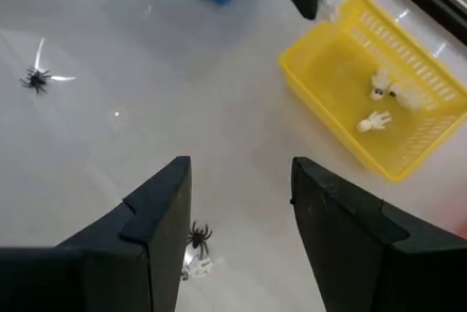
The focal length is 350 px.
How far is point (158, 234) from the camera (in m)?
0.064
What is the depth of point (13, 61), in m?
0.394
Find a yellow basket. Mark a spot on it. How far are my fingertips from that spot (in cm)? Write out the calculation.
Where the fingertips would meet: at (250, 177), depth: about 10.9 cm
Yellow basket: at (331, 64), depth: about 37.5 cm
Ahead = object depth - fingertip depth = 37.5 - 10.9 = 26.6 cm
Right of the fingertips: about 11.4 cm
Down from the fingertips: about -7.7 cm
Straight-line distance = sqrt(ahead^2 + right^2 + down^2) = sqrt(26.6^2 + 11.4^2 + (-7.7)^2) = 29.9 cm
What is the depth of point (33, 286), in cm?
3.4
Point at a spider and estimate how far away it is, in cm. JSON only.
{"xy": [200, 235], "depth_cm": 34.1}
